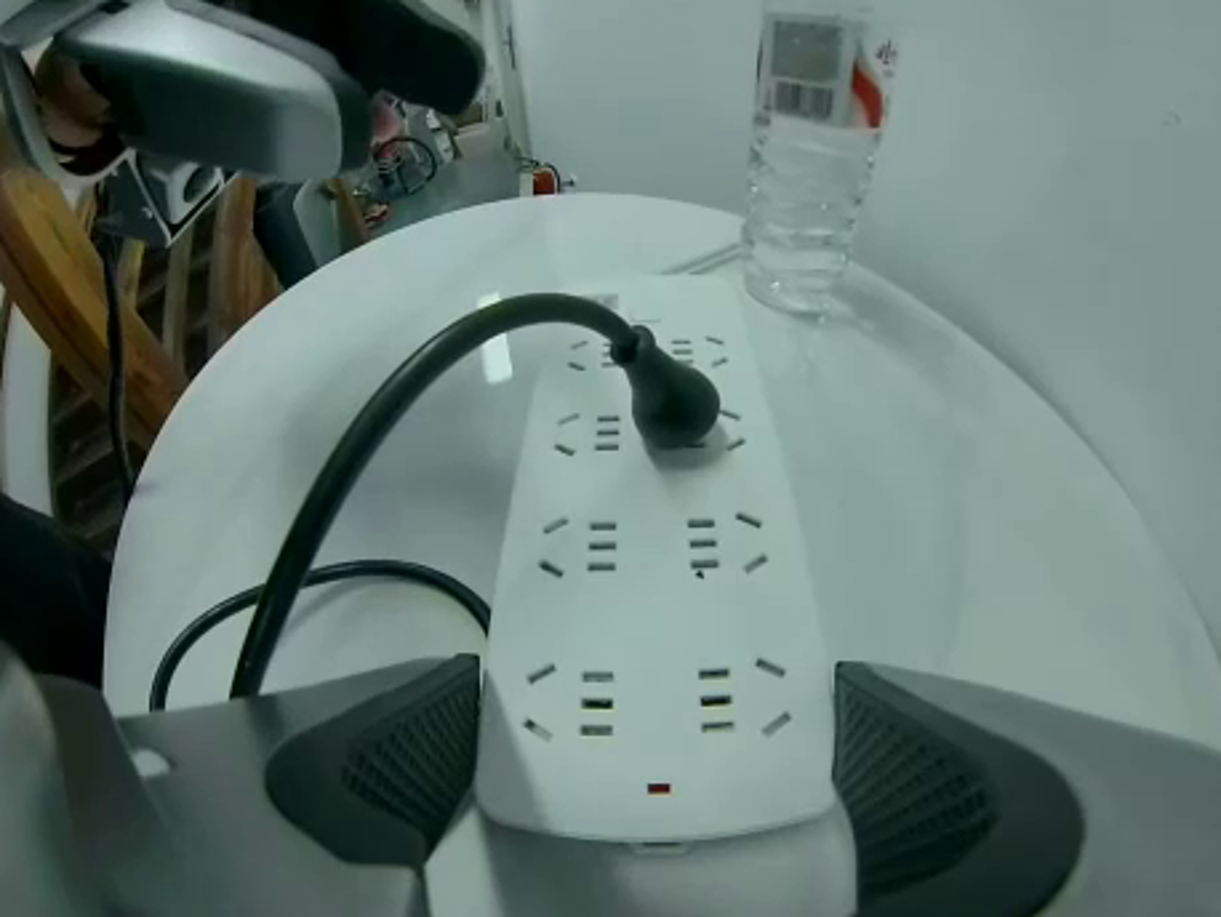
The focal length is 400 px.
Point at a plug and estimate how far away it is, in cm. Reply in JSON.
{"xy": [675, 403], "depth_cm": 12.6}
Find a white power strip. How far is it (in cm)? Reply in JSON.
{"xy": [657, 691], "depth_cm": 9.4}
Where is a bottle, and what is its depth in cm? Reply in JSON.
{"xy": [817, 158], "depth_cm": 15.5}
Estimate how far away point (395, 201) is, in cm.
265.9
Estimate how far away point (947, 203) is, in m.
0.210
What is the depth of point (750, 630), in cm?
10.3
